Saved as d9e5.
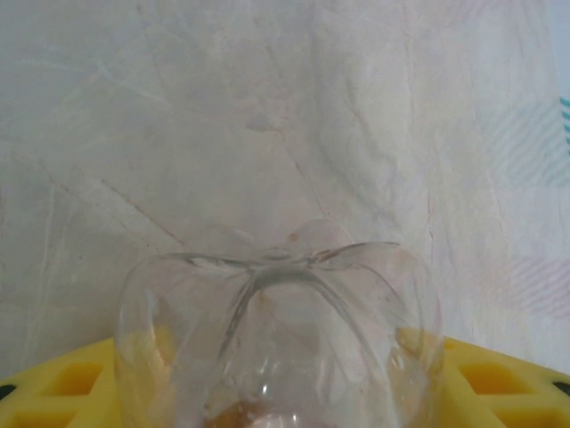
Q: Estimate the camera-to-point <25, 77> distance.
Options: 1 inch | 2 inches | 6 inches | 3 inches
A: 3 inches
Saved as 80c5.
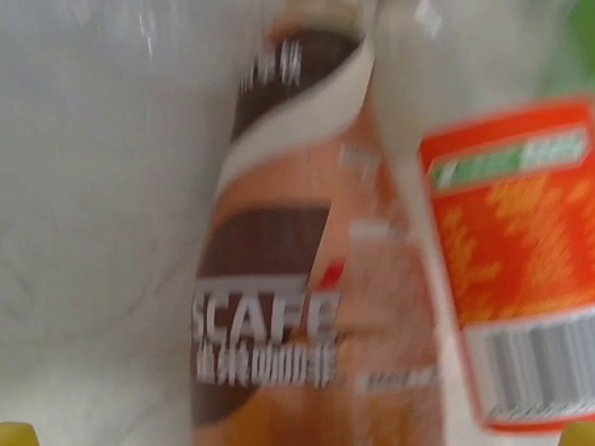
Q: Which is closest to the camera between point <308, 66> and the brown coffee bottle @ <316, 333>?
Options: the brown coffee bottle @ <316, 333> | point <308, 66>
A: the brown coffee bottle @ <316, 333>
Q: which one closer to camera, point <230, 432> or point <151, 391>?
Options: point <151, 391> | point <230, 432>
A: point <230, 432>
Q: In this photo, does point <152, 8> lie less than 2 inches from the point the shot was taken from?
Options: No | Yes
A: No
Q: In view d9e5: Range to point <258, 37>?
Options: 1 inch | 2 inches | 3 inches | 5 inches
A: 5 inches
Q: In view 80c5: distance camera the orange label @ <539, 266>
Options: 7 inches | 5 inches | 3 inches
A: 5 inches
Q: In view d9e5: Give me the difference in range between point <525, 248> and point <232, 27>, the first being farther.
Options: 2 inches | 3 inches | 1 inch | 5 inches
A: 5 inches
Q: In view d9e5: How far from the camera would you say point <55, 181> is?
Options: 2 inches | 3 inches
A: 3 inches
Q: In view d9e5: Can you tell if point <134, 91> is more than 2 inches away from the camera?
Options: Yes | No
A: Yes
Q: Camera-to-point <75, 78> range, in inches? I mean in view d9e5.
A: 3 inches
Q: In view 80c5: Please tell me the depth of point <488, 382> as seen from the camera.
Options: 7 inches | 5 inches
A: 5 inches
